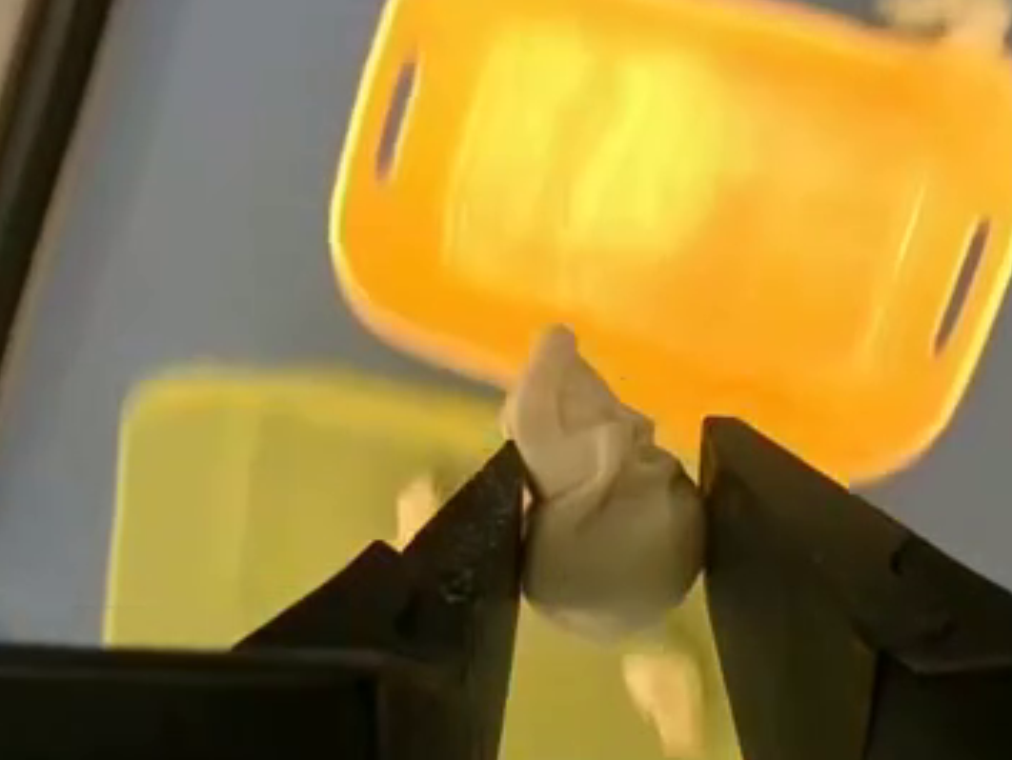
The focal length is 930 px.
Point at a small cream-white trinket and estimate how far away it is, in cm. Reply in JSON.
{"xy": [590, 498], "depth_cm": 9.1}
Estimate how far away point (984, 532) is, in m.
0.259
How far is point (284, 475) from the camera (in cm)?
30.9
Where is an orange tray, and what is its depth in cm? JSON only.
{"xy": [693, 187], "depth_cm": 26.8}
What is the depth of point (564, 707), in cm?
29.5
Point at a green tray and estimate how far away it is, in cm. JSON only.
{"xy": [284, 512], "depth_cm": 31.1}
